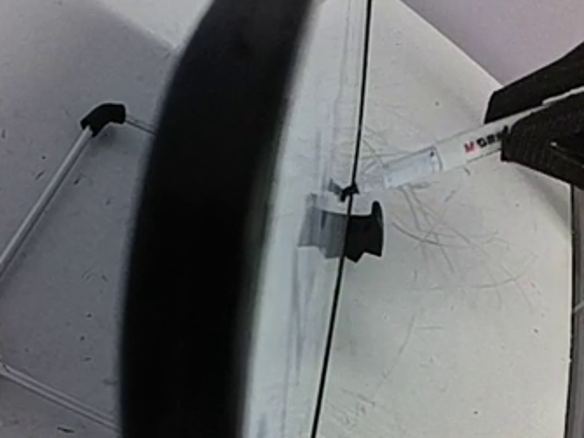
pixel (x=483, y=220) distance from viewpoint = 18 inches
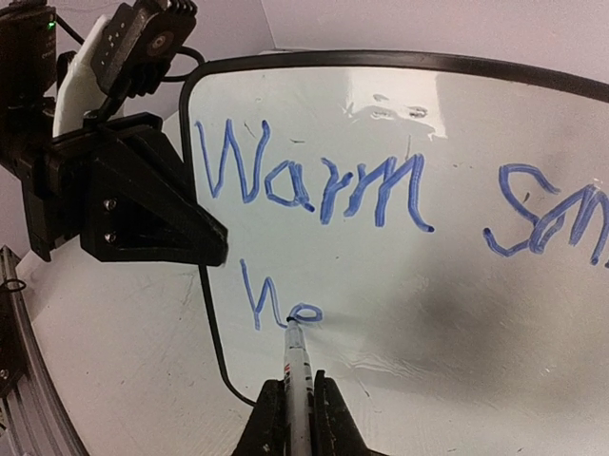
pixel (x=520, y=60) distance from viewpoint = 16 inches
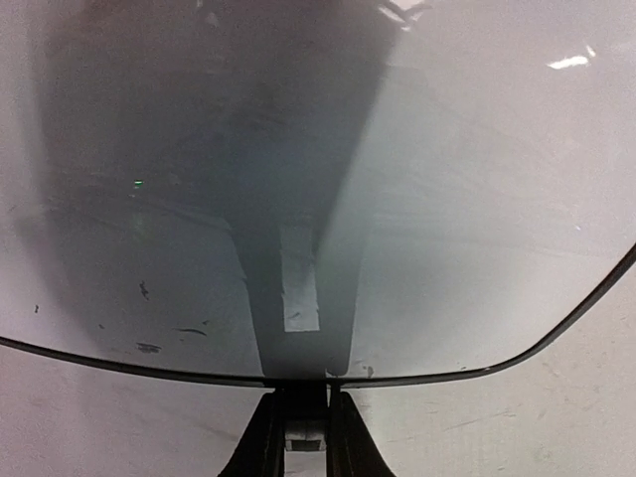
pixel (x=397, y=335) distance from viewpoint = 4 inches
